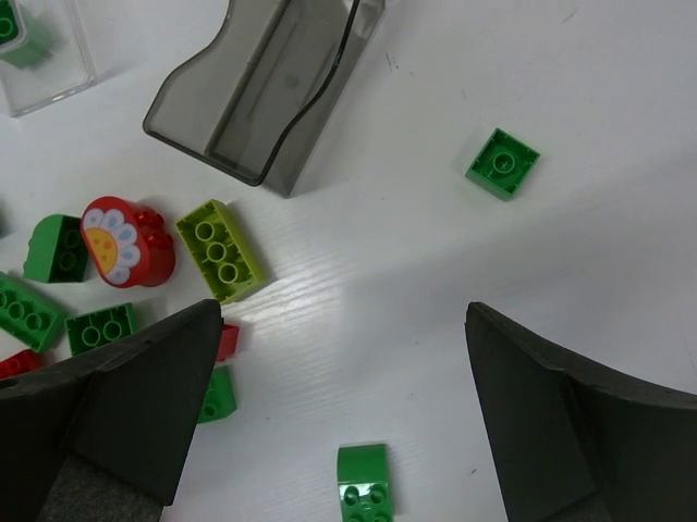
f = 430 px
> Suppose the stray dark green square brick at x=506, y=160 were carried across to the other side of the gripper. Would the gripper then be to the right of it, as the camera sees it?
yes
> Which way should I push the red lego at x=129, y=244 to get it closer to the stray dark green square brick at x=506, y=160: left or right, from the camera's view?
right
